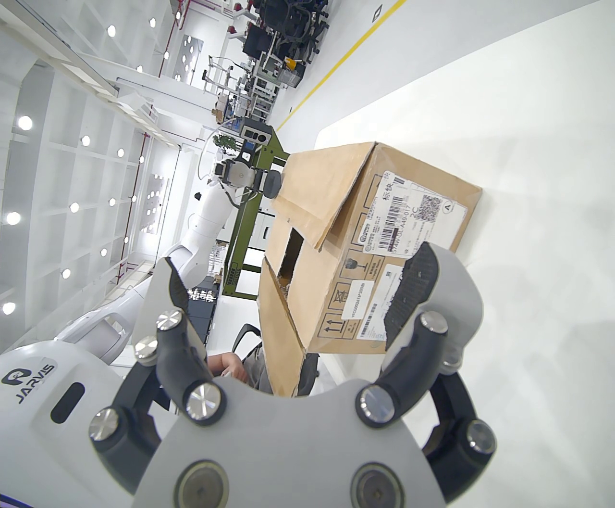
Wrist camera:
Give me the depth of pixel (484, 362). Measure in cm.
22

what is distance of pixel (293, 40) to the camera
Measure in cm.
355

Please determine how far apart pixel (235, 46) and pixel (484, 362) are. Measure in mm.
7408

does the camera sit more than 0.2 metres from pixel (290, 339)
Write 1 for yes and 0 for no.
1

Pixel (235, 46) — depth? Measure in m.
5.41

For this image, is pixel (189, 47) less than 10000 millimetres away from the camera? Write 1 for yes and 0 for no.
1

